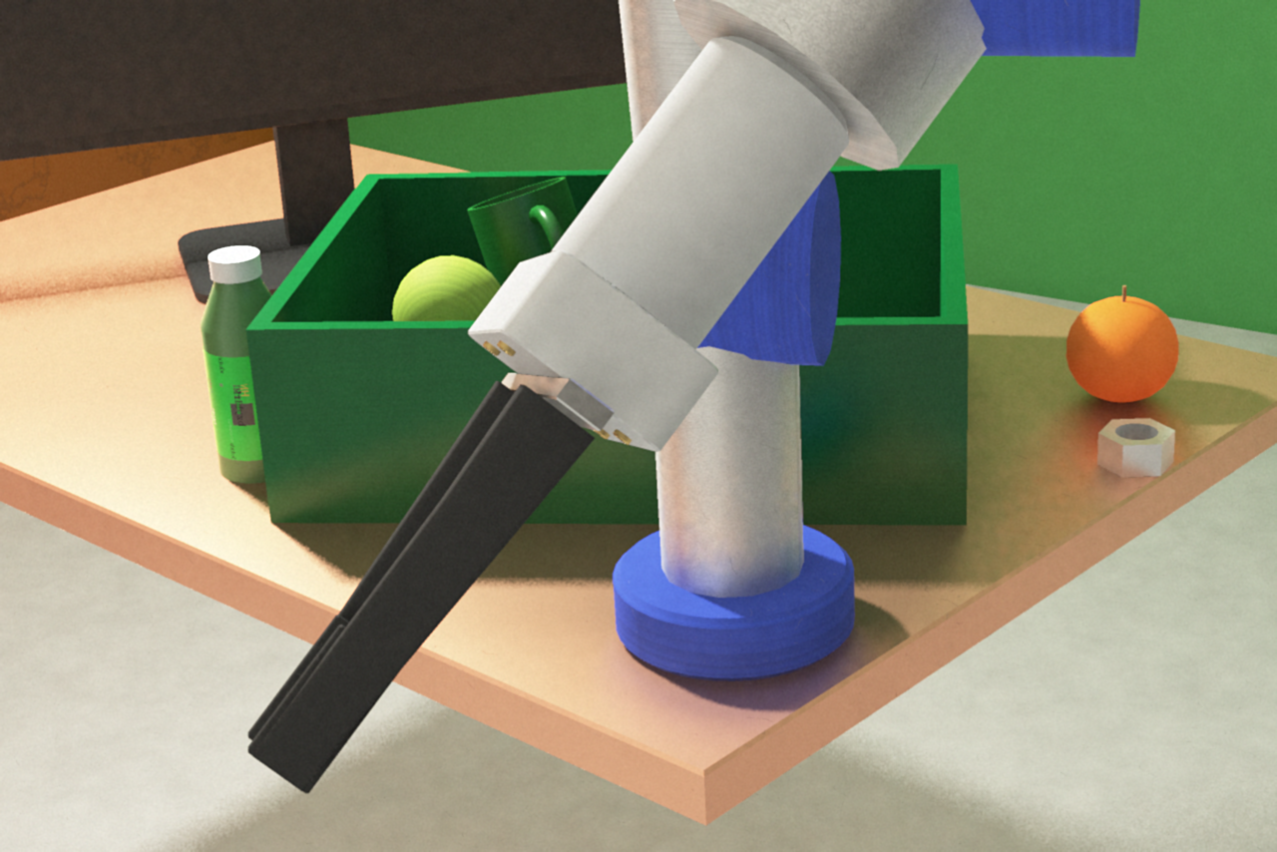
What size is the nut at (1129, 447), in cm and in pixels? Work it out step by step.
Actual size ≈ 4.3 cm
Edges: (1097, 447), (1173, 447)
Size in the image = 1173 − 1097 = 76 px
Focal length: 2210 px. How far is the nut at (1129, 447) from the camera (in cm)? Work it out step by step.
Depth = focal length × actual size / size in the image = 2210 × 4.3 / 76 = 125.0 cm
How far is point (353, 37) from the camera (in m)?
1.670
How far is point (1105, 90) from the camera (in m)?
3.711
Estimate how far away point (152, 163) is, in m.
4.565
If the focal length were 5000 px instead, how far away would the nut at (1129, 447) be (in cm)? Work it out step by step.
Depth = focal length × actual size / size in the image = 5000 × 4.3 / 76 = 282.9 cm
